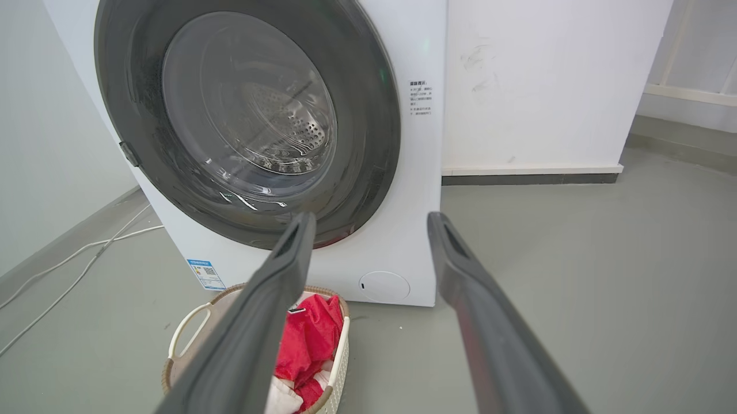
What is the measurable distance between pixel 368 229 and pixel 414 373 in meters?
0.307

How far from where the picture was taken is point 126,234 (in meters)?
1.102

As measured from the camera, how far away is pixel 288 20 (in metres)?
0.342

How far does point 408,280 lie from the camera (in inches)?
23.95

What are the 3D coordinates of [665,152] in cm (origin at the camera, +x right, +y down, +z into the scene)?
(130.1, -22.4, 116.4)

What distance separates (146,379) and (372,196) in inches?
25.70

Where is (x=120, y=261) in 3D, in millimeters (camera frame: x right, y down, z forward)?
(-852, 200, 960)

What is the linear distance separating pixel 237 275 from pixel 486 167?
2.973 feet

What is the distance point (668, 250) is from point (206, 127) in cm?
117.4

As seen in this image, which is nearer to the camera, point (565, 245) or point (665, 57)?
point (565, 245)

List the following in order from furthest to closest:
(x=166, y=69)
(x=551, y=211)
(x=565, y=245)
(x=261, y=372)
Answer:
1. (x=551, y=211)
2. (x=565, y=245)
3. (x=166, y=69)
4. (x=261, y=372)

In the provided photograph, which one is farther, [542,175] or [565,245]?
[542,175]

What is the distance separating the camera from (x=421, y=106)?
0.397 meters

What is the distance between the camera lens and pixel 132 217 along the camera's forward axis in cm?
120.3

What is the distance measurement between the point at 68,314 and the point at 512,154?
1.507 metres

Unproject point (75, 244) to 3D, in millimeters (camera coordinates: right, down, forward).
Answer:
(-1113, 155, 1045)

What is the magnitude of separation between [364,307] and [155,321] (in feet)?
1.809

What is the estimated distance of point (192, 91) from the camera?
0.483 meters

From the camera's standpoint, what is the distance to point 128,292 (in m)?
0.833

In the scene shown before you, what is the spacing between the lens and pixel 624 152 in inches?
46.79

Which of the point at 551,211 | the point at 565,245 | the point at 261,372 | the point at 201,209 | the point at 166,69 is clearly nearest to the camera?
the point at 261,372

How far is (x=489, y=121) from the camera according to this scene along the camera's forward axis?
96.2 cm

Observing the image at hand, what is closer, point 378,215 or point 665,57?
point 378,215
